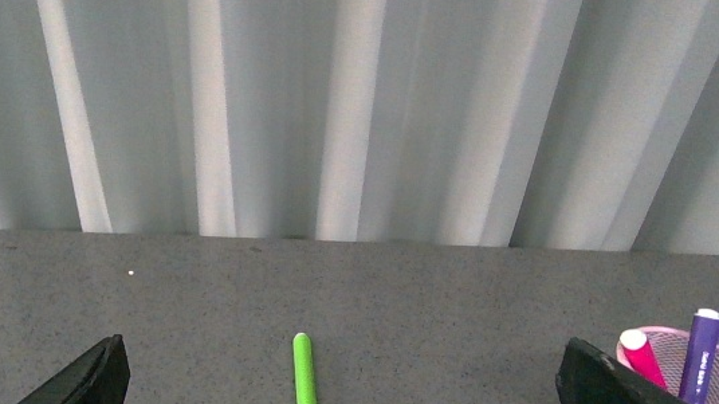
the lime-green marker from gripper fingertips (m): 0.373
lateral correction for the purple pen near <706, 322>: right
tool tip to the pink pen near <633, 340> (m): 0.373
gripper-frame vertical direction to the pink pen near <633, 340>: down
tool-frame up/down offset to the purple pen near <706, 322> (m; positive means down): 0.152
